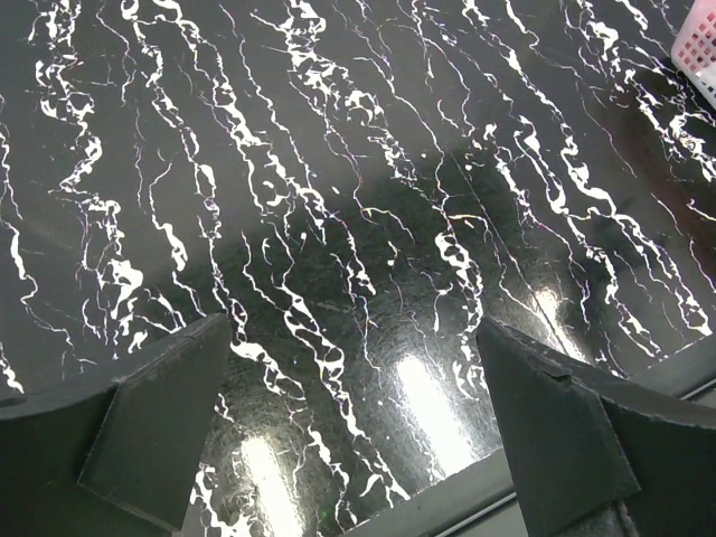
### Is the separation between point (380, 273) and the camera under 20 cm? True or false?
False.

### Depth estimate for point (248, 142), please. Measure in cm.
About 46.2 cm.

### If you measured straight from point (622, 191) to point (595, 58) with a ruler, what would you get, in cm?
About 17.3 cm.

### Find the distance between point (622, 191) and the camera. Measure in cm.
About 45.9 cm.

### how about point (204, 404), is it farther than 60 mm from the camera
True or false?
True.

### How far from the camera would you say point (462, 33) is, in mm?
About 513 mm.

